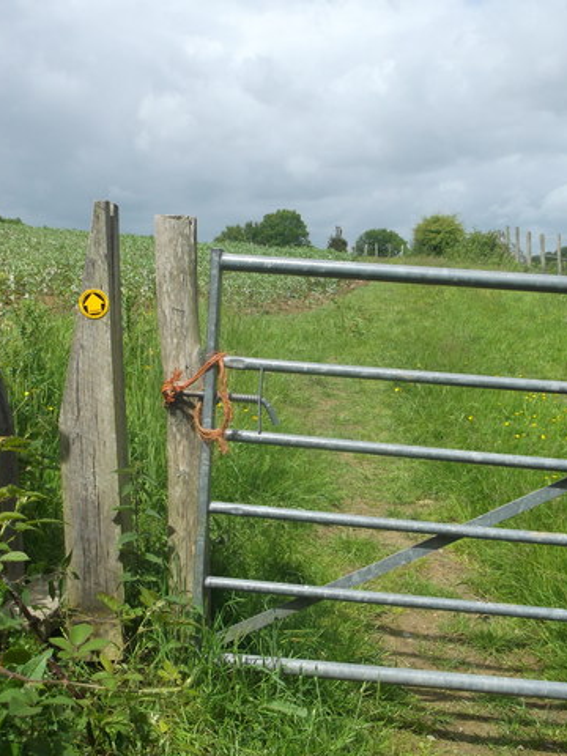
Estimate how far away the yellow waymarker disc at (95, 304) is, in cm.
247.1
